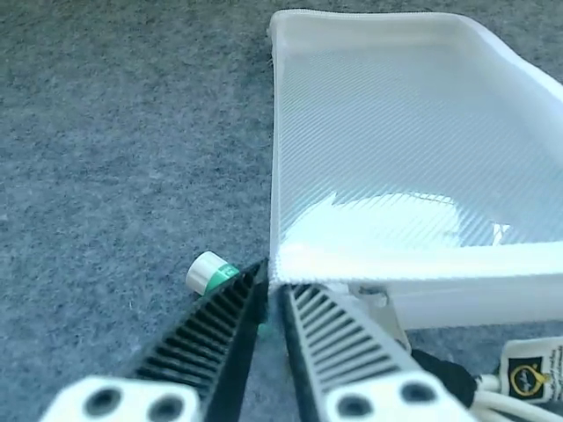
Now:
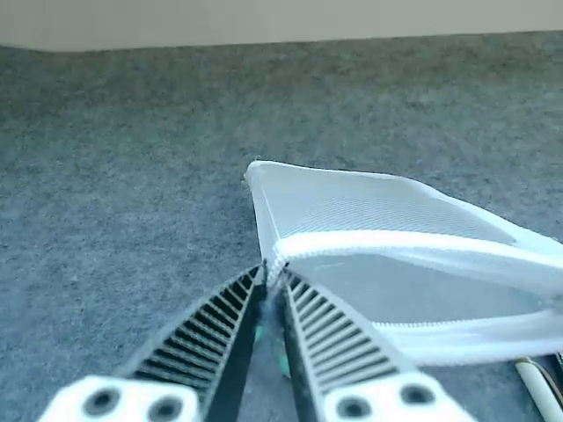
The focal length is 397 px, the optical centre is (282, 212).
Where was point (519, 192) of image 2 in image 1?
out of view
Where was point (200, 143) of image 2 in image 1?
[167, 40]
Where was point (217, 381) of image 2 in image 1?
on the gripper
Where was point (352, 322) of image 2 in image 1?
on the gripper
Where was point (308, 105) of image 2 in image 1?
out of view
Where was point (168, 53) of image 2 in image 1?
out of view
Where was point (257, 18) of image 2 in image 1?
out of view
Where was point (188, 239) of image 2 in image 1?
[151, 166]
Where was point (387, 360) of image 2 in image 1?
on the gripper
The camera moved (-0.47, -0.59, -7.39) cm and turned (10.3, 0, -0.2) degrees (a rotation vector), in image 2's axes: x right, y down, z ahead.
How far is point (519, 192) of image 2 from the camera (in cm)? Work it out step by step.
Same point in image 1: out of view, so can't triangulate
Estimated depth ≈ 31.9 cm
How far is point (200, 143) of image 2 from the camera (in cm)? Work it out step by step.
Same point in image 1: (167, 40)
Lens distortion: small
With the camera's turn undone = (167, 40) rotated by (-10.3, 0, 0.2) degrees = (174, 119)
Parallax in x = 174 - 200 = -26 px
Pixels from centre = 174 - 282 = -108 px
Depth = (focal length × move right - pixels from centre × move ahead) / parallax = (397 × (-0.47) - (-108) × (-7.39)) / (-26) = (-186.59 - 798.12) / (-26) = -984.71 / (-26) = 37.9 cm
